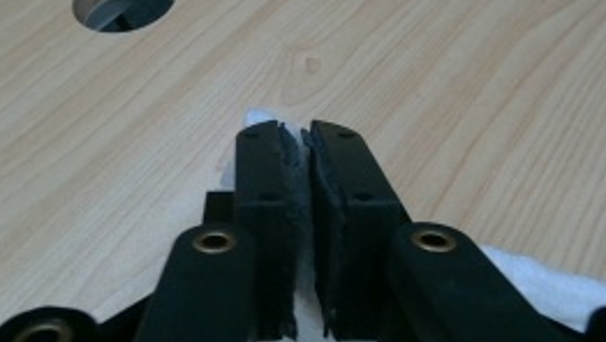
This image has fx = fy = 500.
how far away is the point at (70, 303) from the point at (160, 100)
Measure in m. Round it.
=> 0.09 meters
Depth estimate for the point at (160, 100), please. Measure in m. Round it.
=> 0.20 meters
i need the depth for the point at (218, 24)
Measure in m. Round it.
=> 0.22 meters
